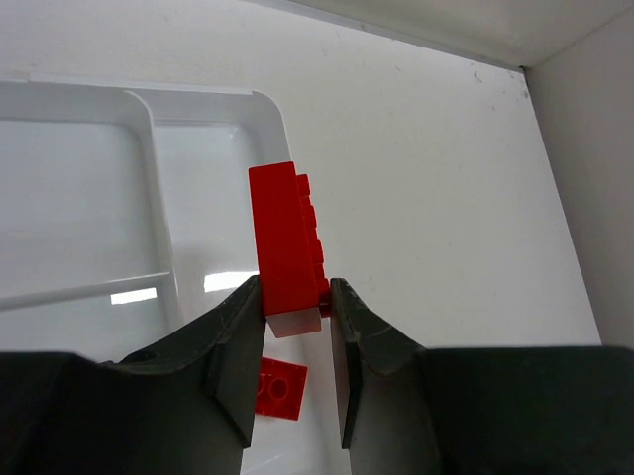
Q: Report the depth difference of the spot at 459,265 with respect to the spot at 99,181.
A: Depth difference is 147 mm.
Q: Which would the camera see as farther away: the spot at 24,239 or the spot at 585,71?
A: The farther one is the spot at 585,71.
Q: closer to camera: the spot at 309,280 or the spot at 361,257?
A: the spot at 309,280
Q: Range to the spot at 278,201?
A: About 149 mm.
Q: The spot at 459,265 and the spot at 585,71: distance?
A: My estimate is 348 mm.
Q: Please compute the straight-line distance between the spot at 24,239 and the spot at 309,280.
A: ~163 mm
